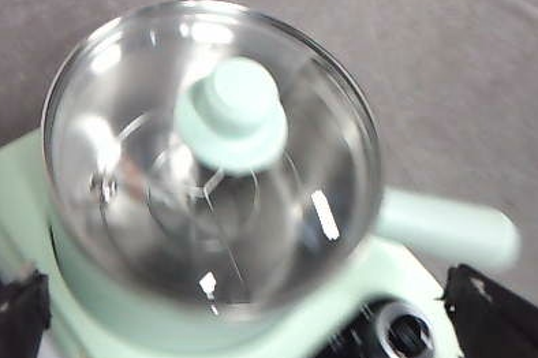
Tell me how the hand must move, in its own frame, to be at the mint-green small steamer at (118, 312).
Left 5.9 centimetres; down 9.6 centimetres; forward 12.4 centimetres.

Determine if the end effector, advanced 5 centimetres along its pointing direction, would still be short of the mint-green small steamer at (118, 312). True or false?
True.

